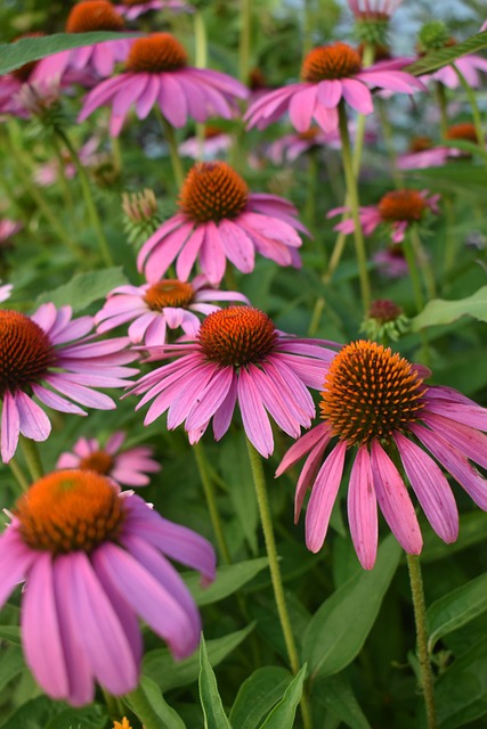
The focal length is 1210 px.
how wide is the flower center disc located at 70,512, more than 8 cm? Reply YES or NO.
NO.
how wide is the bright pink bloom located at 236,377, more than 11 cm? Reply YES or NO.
NO.
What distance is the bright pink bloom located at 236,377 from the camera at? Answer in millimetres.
Approx. 495 mm.
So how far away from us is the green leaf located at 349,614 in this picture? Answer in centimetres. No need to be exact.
Approx. 51 cm.
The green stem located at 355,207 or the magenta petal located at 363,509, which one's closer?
The magenta petal.
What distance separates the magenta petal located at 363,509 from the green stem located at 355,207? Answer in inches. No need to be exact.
Approx. 10 in.
